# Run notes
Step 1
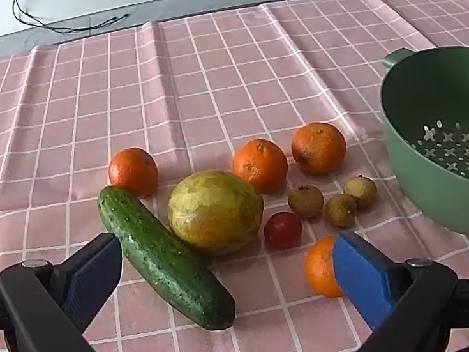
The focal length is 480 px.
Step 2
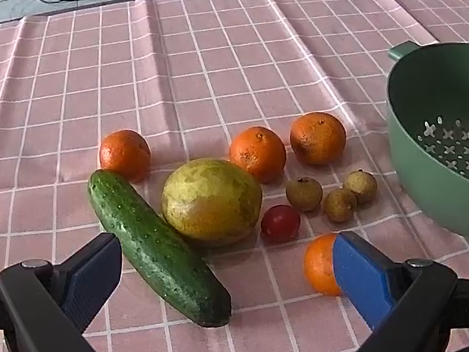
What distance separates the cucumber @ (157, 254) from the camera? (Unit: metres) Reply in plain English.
Maybe 0.289 m.

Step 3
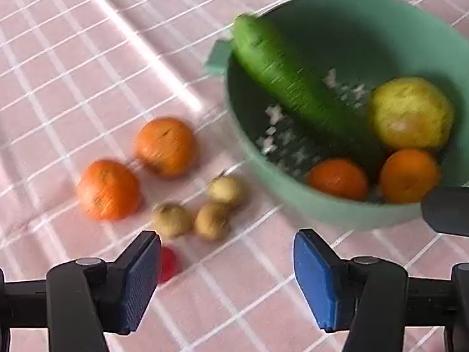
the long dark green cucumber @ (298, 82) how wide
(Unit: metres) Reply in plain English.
That'd be about 0.033 m.

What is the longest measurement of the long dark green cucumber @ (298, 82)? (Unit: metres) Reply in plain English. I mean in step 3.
around 0.141 m

